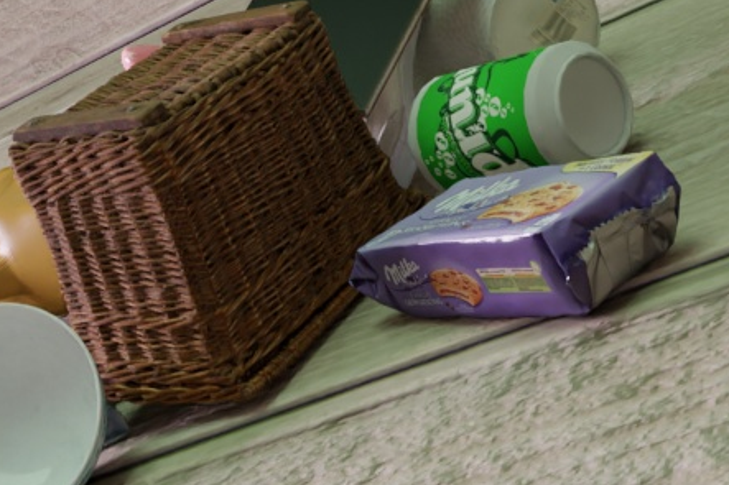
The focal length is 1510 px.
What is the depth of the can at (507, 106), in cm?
99.7
